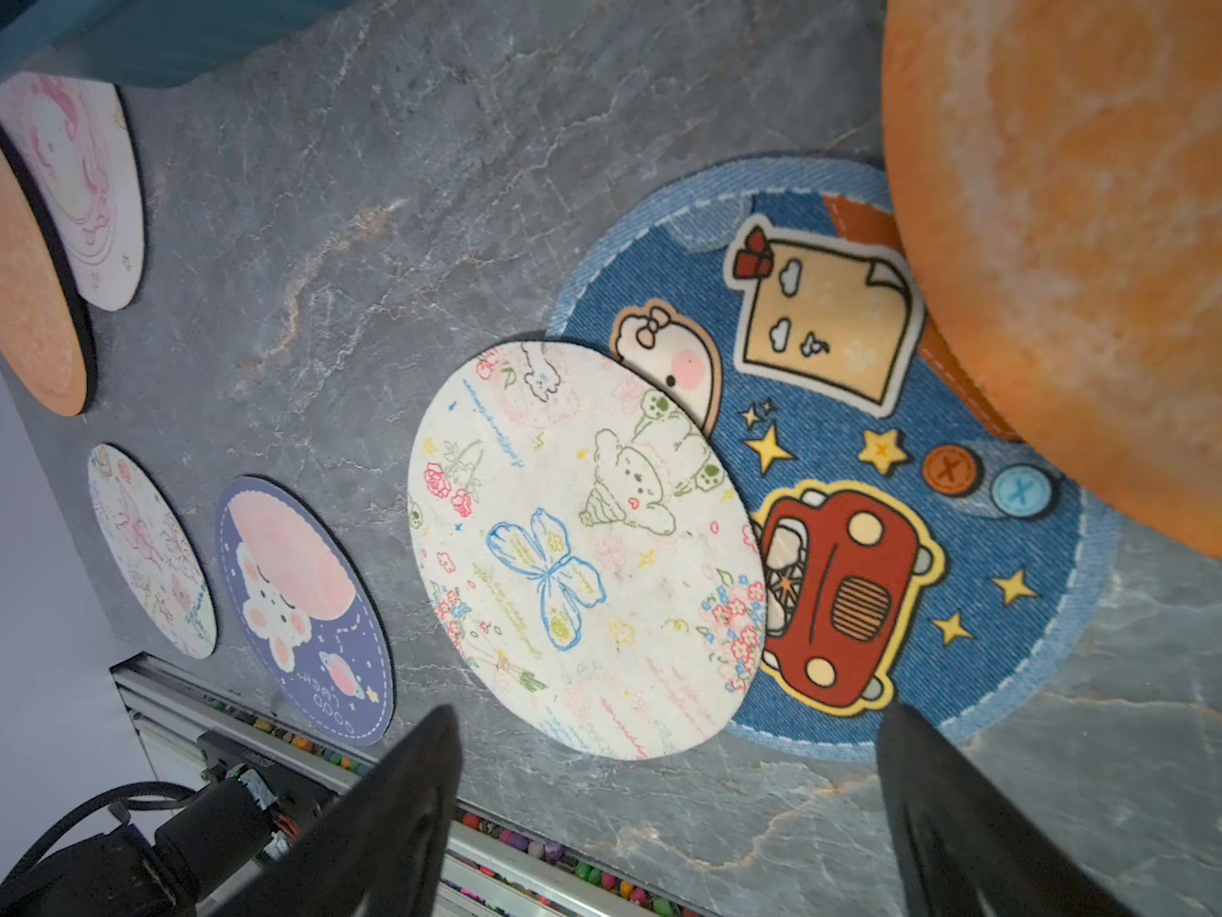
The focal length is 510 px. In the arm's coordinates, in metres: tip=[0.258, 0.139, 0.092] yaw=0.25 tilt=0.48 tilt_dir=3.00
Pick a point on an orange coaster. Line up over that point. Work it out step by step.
Orange coaster: at (1162, 277)
Where the gripper would land: (776, 550)
Gap right in the image ≈ 0.077 m
Gap up in the image ≈ 0.078 m
Image right, in the arm's axes = (cos(yaw), sin(yaw)) = (cos(0.25), sin(0.25)) = (0.969, 0.247)
Image up, in the arm's axes = (-sin(yaw), cos(yaw)) = (-0.247, 0.969)
Move = gap right × image right + gap up × image up = 0.077 × (0.969, 0.247) + 0.078 × (-0.247, 0.969) = (0.055, 0.095) m
Target = tip + move = (0.258, 0.139) + (0.055, 0.095) = (0.313, 0.234) m
Distance to move = √(0.055² + 0.095²) = 0.110 m
Lined up already (within 0.02 m)? 0.110 ≥ 0.02, so no
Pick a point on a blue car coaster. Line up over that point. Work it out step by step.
Blue car coaster: at (883, 476)
Where the gripper would land: (776, 550)
Gap right in the image ≈ 0.029 m
Gap up in the image ≈ 0.029 m
Image right, in the arm's axes = (cos(yaw), sin(yaw)) = (cos(0.25), sin(0.25)) = (0.969, 0.247)
Image up, in the arm's axes = (-sin(yaw), cos(yaw)) = (-0.247, 0.969)
Move = gap right × image right + gap up × image up = 0.029 × (0.969, 0.247) + 0.029 × (-0.247, 0.969) = (0.021, 0.035) m
Target = tip + move = (0.258, 0.139) + (0.021, 0.035) = (0.279, 0.174) m
Distance to move = √(0.021² + 0.035²) = 0.041 m
Lined up already (within 0.02 m)? 0.041 ≥ 0.02, so no
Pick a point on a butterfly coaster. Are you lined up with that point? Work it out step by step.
Butterfly coaster: at (588, 547)
Where the gripper would land: (776, 550)
Gap right in the image ≈ -0.072 m
Gap up in the image ≈ -0.016 m
Image right, in the arm's axes = (cos(yaw), sin(yaw)) = (cos(0.25), sin(0.25)) = (0.969, 0.247)
Image up, in the arm's axes = (-sin(yaw), cos(yaw)) = (-0.247, 0.969)
Move = gap right × image right + gap up × image up = -0.072 × (0.969, 0.247) + (-0.016) × (-0.247, 0.969) = (-0.066, -0.033) m
Target = tip + move = (0.258, 0.139) + (-0.066, -0.033) = (0.192, 0.106) m
Distance to move = √((-0.066)² + (-0.033)²) = 0.074 m
Lined up (within 0.02 m)? 0.074 ≥ 0.02, so no
